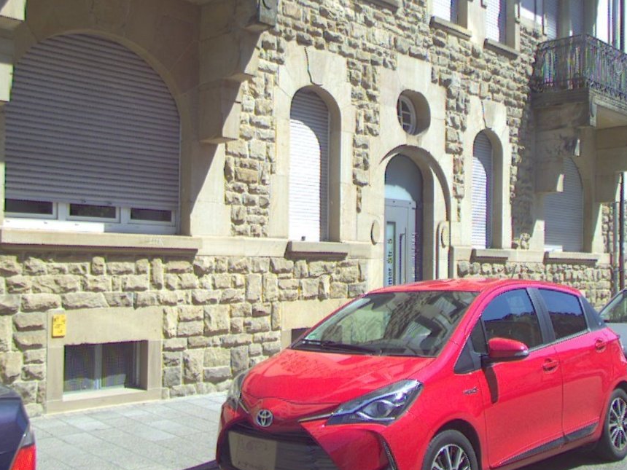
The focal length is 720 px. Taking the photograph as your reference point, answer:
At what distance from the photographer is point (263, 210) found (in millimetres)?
8990

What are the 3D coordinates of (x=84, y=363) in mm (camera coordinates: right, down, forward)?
(-2373, 1288, 7266)

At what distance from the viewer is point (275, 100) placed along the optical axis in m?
9.19

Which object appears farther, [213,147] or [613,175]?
[613,175]

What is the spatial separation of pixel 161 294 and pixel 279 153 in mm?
2504

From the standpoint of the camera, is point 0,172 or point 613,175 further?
point 613,175

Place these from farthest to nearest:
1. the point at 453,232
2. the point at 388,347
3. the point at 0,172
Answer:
the point at 453,232 → the point at 0,172 → the point at 388,347

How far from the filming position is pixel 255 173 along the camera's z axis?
8.91 m

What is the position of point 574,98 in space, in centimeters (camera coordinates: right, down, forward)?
(483, -246, 1421)

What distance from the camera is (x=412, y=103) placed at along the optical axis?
38.9 ft

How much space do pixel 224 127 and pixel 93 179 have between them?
61.5 inches

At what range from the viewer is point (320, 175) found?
33.1ft

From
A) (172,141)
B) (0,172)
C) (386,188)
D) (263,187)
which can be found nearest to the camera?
(0,172)

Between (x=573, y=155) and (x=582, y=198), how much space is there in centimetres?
209

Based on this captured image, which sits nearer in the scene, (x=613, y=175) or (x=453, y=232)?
(x=453, y=232)

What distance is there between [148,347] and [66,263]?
134cm

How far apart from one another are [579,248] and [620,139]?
262cm

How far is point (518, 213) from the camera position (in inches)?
536

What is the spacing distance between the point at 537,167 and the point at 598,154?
2.77m

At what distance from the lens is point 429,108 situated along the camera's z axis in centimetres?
1179

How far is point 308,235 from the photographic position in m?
9.89

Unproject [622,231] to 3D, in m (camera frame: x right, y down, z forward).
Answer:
(6.85, -0.07, 16.97)

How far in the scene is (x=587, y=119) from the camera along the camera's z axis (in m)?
13.7
